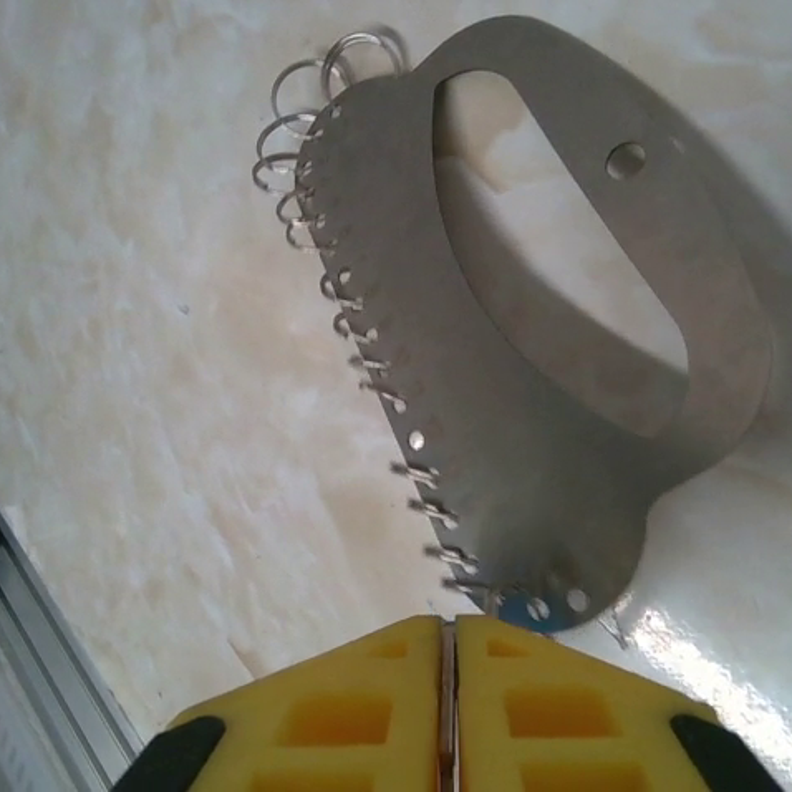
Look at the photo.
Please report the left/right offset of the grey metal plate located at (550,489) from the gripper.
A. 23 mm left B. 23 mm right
B. 23 mm right

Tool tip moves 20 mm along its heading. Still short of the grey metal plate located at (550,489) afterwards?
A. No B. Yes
B. Yes

